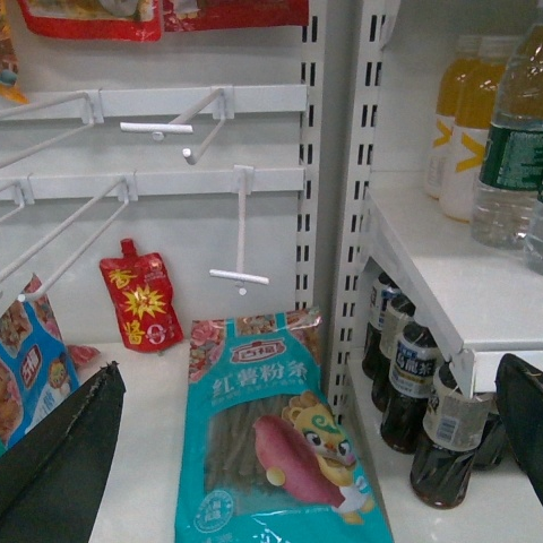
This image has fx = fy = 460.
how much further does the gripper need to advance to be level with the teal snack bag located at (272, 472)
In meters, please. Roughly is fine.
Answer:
Approximately 0.22m.
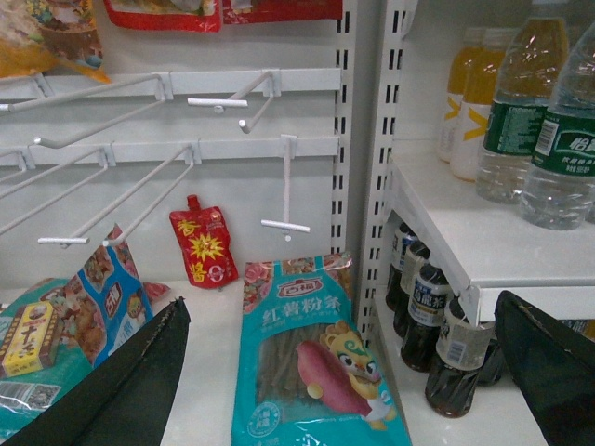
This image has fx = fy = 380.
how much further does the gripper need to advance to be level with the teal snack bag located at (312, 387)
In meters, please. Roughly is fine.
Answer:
Approximately 0.22m.
